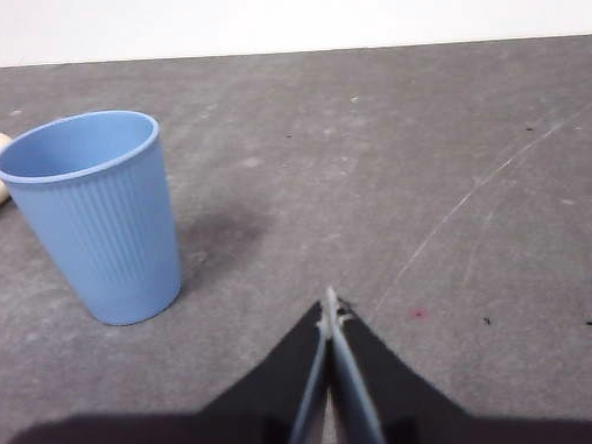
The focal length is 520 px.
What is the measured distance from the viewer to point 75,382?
0.946ft

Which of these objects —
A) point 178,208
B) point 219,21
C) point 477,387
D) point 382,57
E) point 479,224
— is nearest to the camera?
point 477,387

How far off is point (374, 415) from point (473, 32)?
26.92 inches

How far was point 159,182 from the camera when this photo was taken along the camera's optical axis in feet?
0.97

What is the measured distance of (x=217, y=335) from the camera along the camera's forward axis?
0.991 ft

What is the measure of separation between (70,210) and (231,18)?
1.736 feet

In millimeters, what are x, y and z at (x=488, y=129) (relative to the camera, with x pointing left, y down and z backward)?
(-172, -82, -459)

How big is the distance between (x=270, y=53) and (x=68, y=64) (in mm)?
316

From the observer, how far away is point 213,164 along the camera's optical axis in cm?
47.9

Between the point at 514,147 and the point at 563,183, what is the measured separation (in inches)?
2.60

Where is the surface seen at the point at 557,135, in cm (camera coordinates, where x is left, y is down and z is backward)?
(-22.2, -7.3, -43.3)

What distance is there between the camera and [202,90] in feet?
2.13

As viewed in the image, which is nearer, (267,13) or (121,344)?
(121,344)

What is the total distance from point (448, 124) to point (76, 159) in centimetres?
31.9

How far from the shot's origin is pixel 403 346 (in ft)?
0.90

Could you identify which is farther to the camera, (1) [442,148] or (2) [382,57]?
(2) [382,57]

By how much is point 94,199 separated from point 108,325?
0.09 metres

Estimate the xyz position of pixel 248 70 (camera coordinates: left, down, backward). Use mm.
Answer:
(61, -199, -691)

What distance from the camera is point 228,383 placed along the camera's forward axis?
272mm

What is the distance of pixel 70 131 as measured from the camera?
0.32 meters

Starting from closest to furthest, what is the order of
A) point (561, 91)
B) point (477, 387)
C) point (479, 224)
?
point (477, 387) < point (479, 224) < point (561, 91)

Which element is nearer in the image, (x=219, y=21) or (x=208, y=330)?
(x=208, y=330)

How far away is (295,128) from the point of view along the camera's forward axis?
20.55 inches
